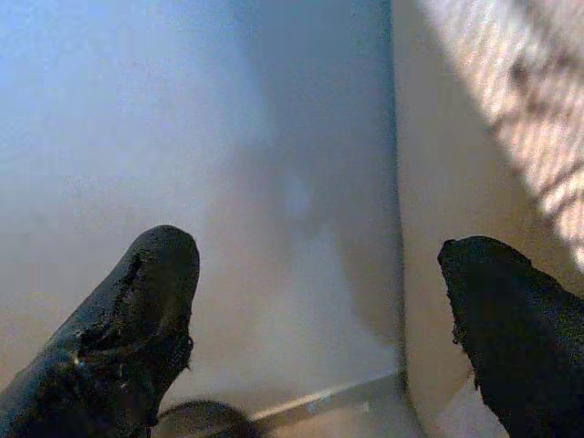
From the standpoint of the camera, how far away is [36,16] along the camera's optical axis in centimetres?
20.3

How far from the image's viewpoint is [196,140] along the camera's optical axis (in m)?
0.28

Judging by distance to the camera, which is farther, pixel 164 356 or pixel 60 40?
pixel 60 40

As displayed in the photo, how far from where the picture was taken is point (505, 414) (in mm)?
74

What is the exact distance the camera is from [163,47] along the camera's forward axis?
0.23 m

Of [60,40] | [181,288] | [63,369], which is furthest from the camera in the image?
[60,40]

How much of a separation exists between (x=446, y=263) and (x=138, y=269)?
0.261ft

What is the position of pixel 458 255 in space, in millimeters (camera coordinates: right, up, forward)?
(44, -11, 96)

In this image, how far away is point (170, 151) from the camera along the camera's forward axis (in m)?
0.28

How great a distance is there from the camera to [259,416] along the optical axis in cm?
71.5

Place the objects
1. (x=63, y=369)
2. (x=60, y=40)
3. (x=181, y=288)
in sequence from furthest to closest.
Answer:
(x=60, y=40) → (x=181, y=288) → (x=63, y=369)

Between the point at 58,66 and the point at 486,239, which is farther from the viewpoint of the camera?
the point at 58,66

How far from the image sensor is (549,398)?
0.06 metres

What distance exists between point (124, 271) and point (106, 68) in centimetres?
20.3

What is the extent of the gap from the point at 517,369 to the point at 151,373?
0.07m

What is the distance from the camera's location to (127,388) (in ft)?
0.21

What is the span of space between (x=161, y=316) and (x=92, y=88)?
217mm

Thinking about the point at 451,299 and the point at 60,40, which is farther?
the point at 60,40

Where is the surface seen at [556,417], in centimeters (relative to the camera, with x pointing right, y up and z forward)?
(4.5, -3.5, 6.2)

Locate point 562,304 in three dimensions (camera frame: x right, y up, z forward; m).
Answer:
(0.051, -0.017, 0.068)

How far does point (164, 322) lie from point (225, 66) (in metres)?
0.21

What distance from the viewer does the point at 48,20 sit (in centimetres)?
20.6
